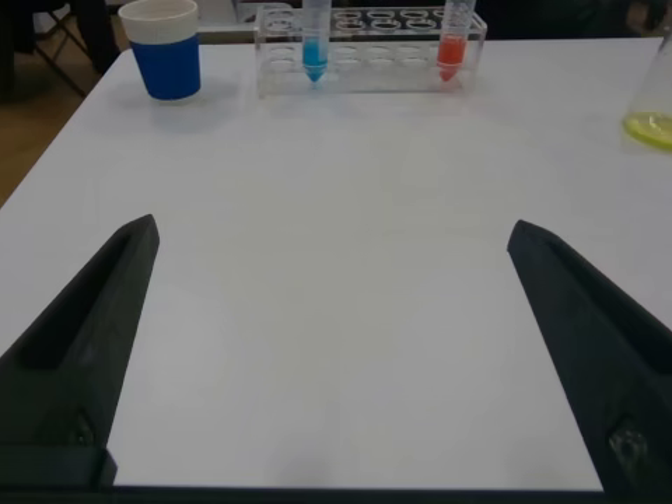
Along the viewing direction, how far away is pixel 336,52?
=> 20.7 inches
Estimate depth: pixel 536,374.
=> 10.3 inches
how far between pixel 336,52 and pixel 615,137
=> 11.9 inches
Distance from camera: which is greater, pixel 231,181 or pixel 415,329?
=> pixel 231,181
